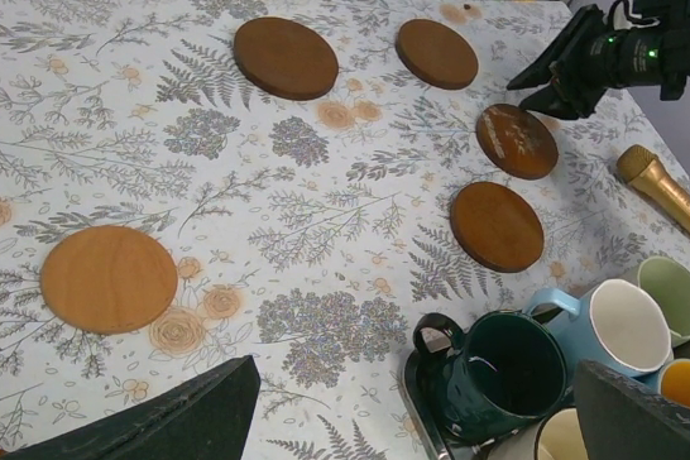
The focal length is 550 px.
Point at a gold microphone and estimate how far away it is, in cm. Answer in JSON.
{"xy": [643, 171], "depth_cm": 69.0}
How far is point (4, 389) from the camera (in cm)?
35.2
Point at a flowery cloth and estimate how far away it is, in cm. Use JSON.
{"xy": [77, 118], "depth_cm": 45.7}
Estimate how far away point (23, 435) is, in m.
0.345
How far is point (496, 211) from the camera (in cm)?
58.8
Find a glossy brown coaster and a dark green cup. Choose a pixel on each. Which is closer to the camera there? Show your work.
Glossy brown coaster: pixel (286, 58), depth ≈ 56.8 cm
Dark green cup: pixel (475, 389), depth ≈ 39.2 cm
Compare the depths: 39.2 < 56.8
Answer: dark green cup
